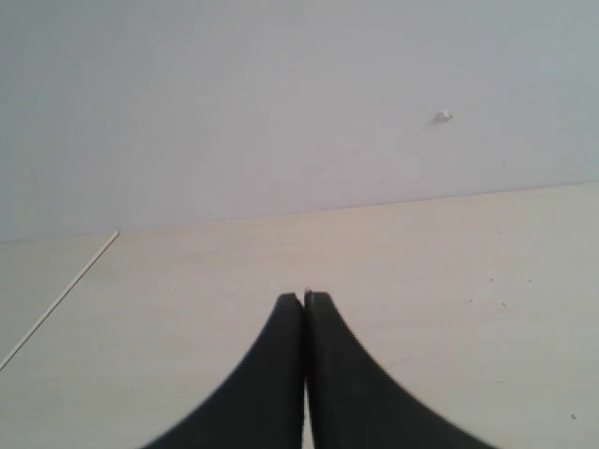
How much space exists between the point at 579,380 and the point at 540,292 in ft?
0.381

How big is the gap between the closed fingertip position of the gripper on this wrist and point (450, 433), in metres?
0.062

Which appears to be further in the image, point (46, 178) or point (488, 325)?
point (46, 178)

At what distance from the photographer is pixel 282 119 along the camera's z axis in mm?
631

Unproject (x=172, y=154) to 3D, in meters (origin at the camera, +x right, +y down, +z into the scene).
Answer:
(-0.180, -0.071, 0.665)

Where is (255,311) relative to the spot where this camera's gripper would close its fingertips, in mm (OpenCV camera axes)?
(-48, 84, 374)

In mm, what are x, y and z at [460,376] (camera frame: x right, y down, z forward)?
(131, 140, 376)

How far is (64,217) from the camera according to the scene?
2.380ft

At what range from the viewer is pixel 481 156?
652 millimetres

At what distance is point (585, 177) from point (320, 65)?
414 millimetres

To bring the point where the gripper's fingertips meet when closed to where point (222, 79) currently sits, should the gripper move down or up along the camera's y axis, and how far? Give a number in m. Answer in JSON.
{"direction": "up", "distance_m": 0.195}

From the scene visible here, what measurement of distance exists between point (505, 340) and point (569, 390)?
64mm

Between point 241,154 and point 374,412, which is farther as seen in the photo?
point 241,154

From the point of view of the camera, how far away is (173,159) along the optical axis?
66.8 cm

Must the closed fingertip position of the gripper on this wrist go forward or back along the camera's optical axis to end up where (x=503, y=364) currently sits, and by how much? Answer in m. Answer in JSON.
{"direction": "forward", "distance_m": 0.263}

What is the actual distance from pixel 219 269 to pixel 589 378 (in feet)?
1.307

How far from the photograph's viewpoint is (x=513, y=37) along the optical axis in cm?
56.8

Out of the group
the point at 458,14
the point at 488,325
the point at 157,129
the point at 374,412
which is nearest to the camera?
the point at 374,412

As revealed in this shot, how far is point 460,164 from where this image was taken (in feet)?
2.161

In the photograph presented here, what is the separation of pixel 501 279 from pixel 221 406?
0.479 meters

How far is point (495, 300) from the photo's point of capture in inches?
18.04

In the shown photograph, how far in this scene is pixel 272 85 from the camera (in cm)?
60.7

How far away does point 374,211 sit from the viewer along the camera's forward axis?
680 millimetres

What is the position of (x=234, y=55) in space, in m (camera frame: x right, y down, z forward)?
(-0.081, -0.189, 0.589)

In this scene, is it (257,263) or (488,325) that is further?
(257,263)

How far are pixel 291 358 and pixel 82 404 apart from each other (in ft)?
1.306

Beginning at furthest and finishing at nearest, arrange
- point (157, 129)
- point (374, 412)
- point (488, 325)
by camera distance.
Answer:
point (157, 129) > point (488, 325) > point (374, 412)
